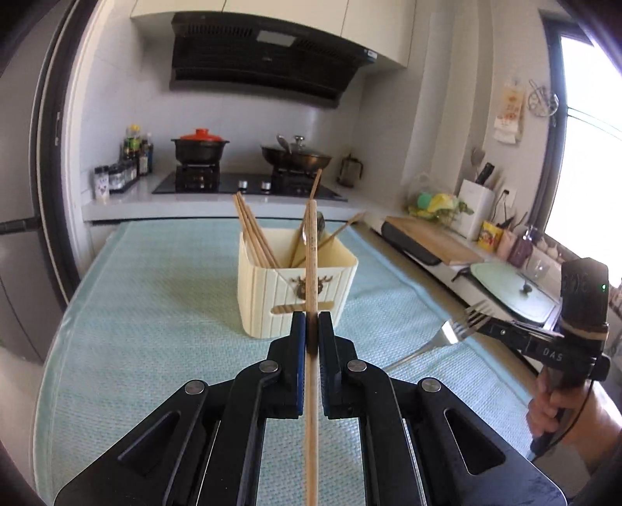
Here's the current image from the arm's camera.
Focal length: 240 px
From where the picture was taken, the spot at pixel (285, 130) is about 45.7 inches away.
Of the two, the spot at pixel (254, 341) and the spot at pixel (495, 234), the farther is the spot at pixel (495, 234).
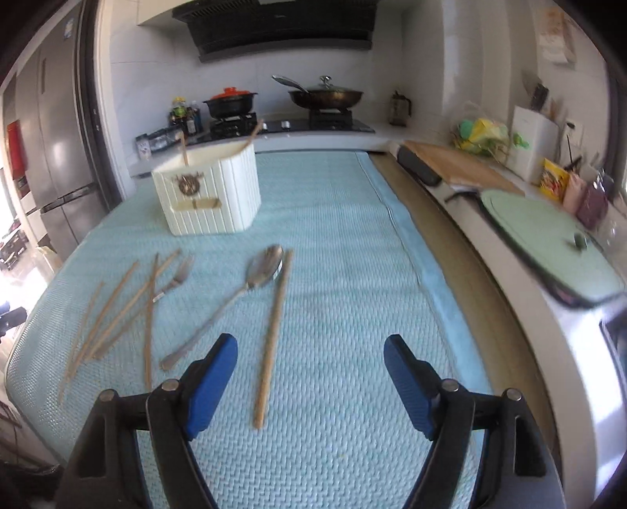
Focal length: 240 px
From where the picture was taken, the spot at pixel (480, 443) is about 5.1 inches away.
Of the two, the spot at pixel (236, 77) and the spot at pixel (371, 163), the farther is the spot at pixel (236, 77).
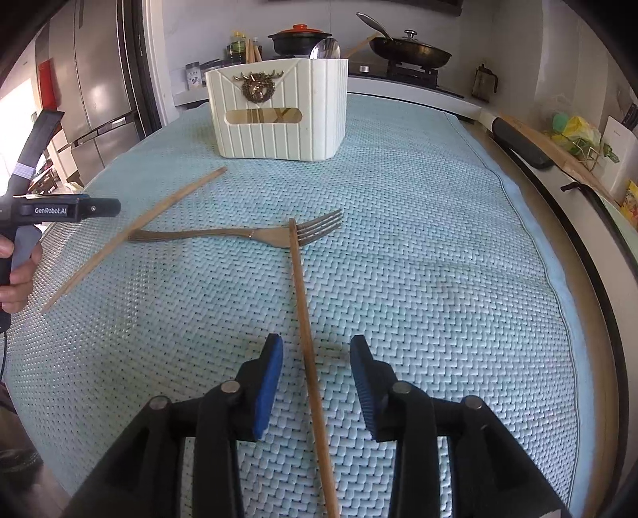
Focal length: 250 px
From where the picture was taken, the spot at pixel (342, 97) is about 9.4 inches away.
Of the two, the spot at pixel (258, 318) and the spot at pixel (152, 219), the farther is the spot at pixel (152, 219).
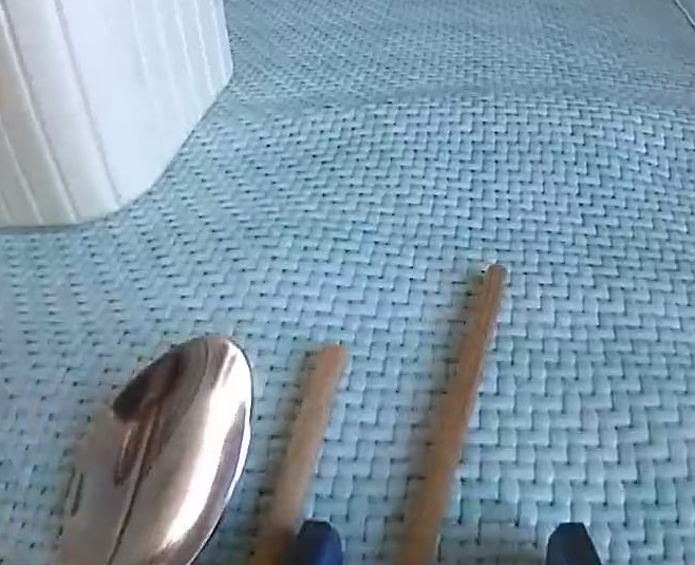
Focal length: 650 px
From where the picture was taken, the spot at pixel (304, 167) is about 8.8 inches away.
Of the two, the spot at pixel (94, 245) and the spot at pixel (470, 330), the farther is the spot at pixel (94, 245).
